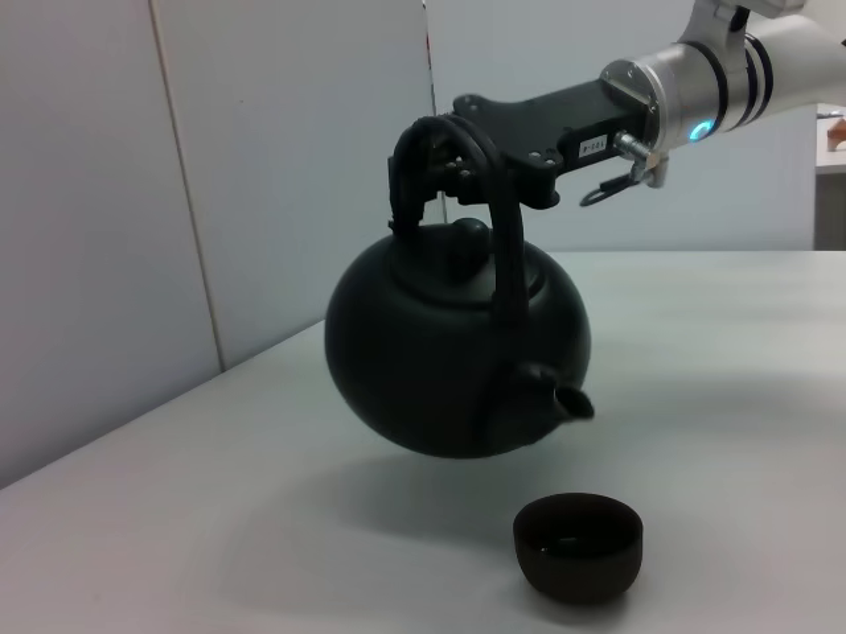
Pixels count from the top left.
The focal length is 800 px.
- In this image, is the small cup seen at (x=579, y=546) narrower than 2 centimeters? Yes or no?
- No
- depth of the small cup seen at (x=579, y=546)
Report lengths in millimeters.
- 346 millimeters
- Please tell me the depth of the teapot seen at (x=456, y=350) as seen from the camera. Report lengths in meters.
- 0.329 meters
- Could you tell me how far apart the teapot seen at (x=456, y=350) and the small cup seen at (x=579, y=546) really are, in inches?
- 4.0 inches
